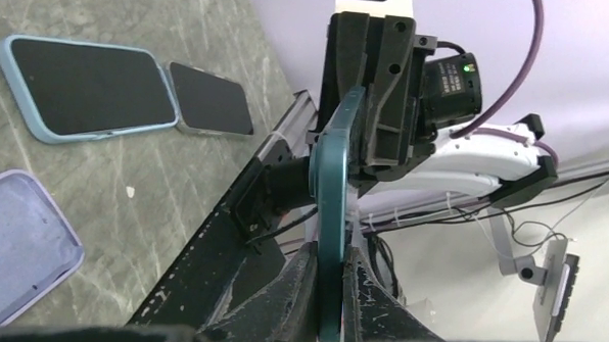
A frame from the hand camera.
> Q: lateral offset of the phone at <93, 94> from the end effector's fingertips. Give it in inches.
7.9 left
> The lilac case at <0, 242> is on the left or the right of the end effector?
left
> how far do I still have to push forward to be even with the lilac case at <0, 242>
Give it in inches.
2.6
